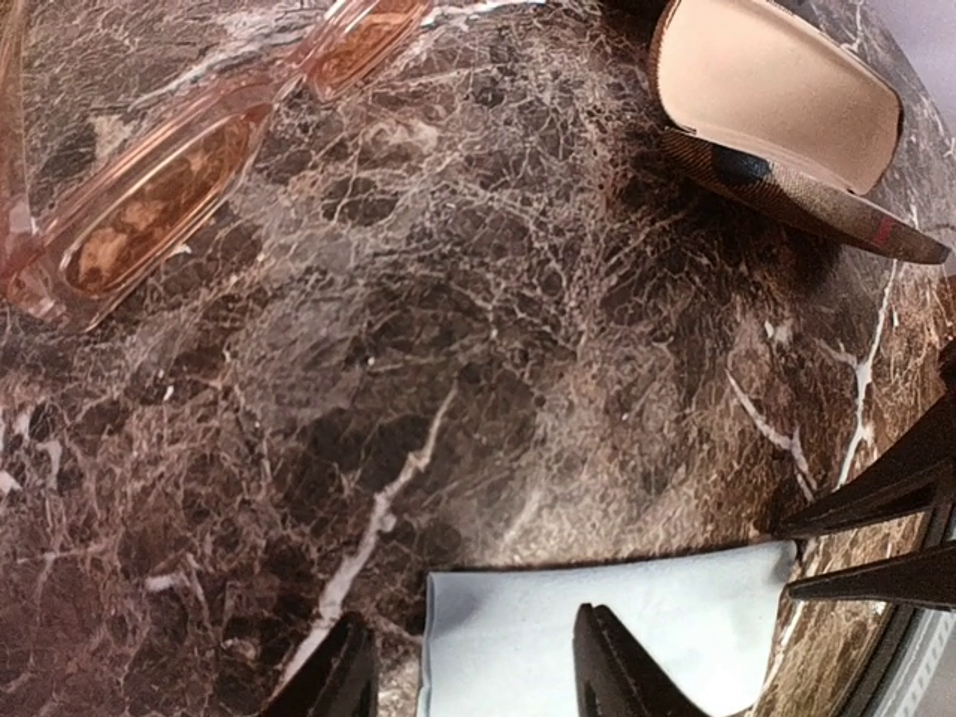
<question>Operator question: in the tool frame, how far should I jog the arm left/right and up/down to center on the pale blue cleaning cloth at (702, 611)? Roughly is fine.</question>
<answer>8 centimeters to the right, 5 centimeters down</answer>
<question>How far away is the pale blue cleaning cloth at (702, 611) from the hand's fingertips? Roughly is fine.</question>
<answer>10 centimeters</answer>
